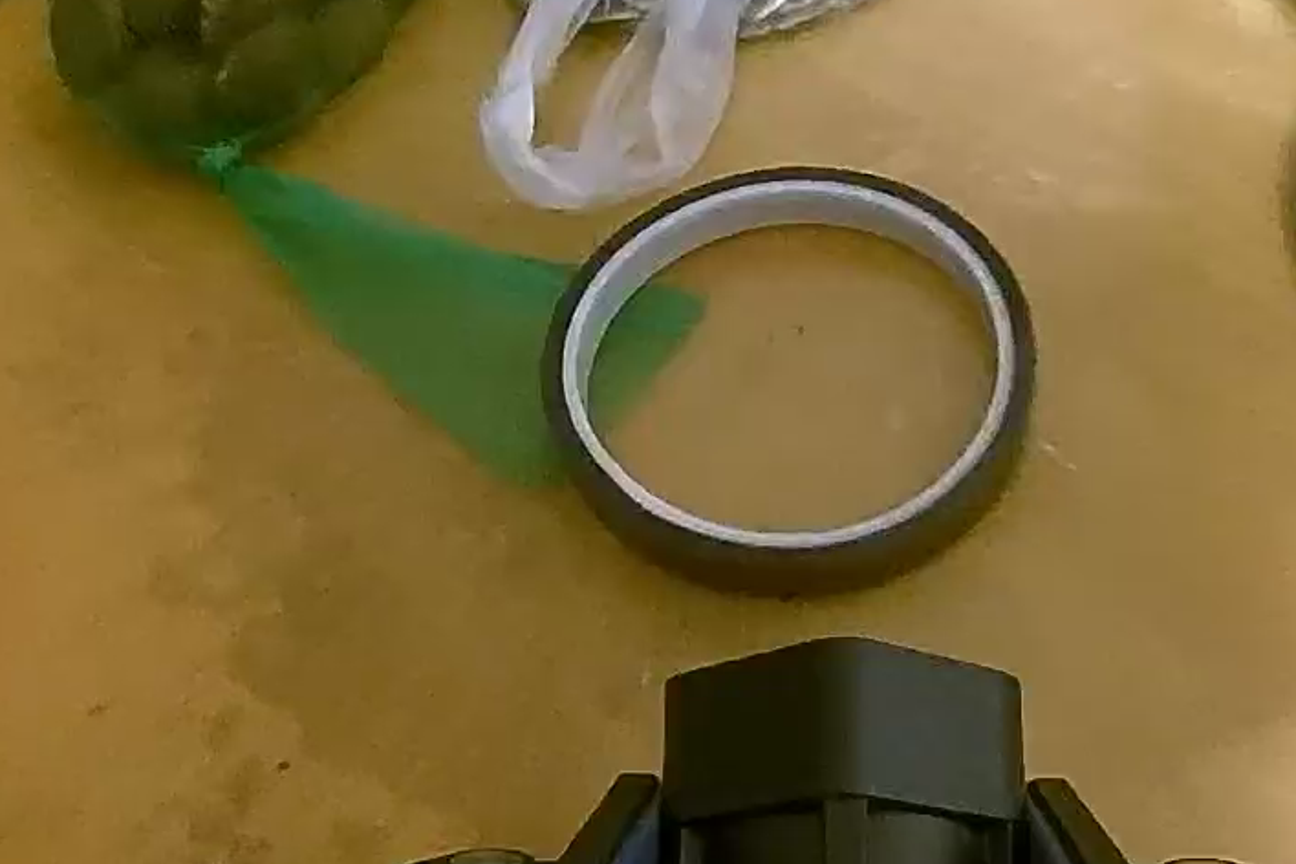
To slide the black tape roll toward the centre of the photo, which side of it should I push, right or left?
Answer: Right.
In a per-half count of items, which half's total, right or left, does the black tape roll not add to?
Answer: Left.
